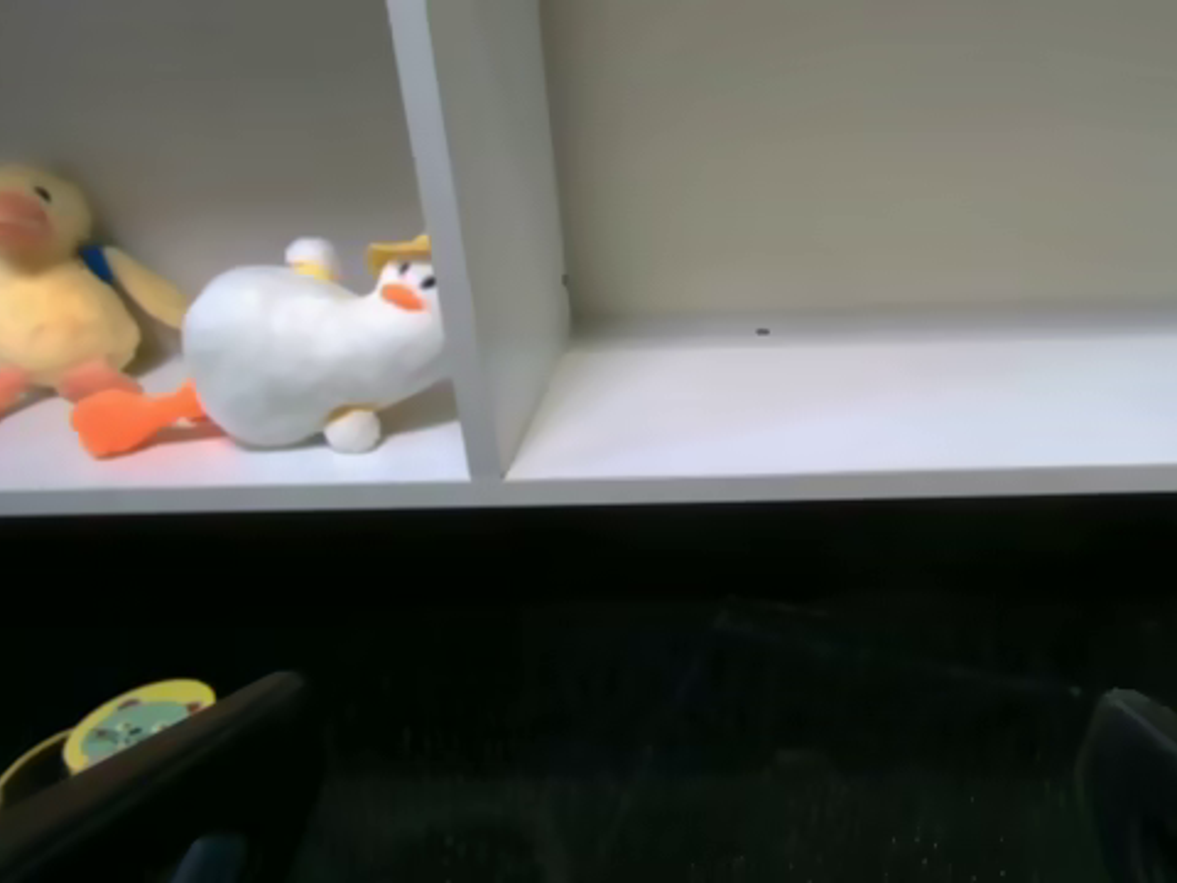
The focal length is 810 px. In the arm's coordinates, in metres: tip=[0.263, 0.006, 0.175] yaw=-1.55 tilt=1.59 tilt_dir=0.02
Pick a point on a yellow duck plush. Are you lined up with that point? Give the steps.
Yellow duck plush: at (23, 271)
Where the gripper would land, going straight down: below the image
Gap right in the image ≈ -0.331 m
Gap up in the image ≈ 0.298 m
Image right, in the arm's axes = (cos(yaw), sin(yaw)) = (cos(-1.55), sin(-1.55)) = (0.021, -1.000)
Image up, in the arm's axes = (-sin(yaw), cos(yaw)) = (1.000, 0.021)
Move = gap right · image right + gap up · image up = -0.331 · (0.021, -1.000) + 0.298 · (1.000, 0.021) = (0.291, 0.337) m
Target = tip + move = (0.263, 0.006) + (0.291, 0.337) = (0.554, 0.343) m
Length of the move = √(0.291² + 0.337²) = 0.445 m
Lined up (within 0.02 m)? 0.445 ≥ 0.02, so no
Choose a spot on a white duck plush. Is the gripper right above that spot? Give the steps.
White duck plush: at (290, 356)
Where the gripper would land, going straight down: below the image
Gap right in the image ≈ -0.176 m
Gap up in the image ≈ 0.234 m
Image right, in the arm's axes = (cos(yaw), sin(yaw)) = (cos(-1.55), sin(-1.55)) = (0.021, -1.000)
Image up, in the arm's axes = (-sin(yaw), cos(yaw)) = (1.000, 0.021)
Move = gap right · image right + gap up · image up = -0.176 · (0.021, -1.000) + 0.234 · (1.000, 0.021) = (0.230, 0.181) m
Target = tip + move = (0.263, 0.006) + (0.230, 0.181) = (0.493, 0.187) m
Length of the move = √(0.230² + 0.181²) = 0.293 m
Lined up (within 0.02 m)? 0.293 ≥ 0.02, so no
